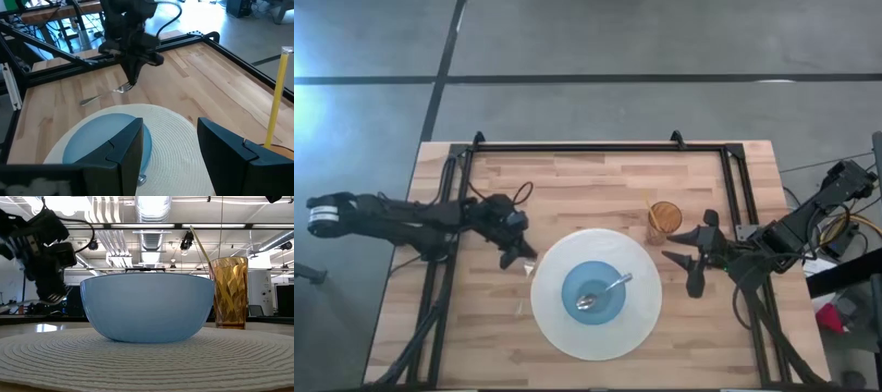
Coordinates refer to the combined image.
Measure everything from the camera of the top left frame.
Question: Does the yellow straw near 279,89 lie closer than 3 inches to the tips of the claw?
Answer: No

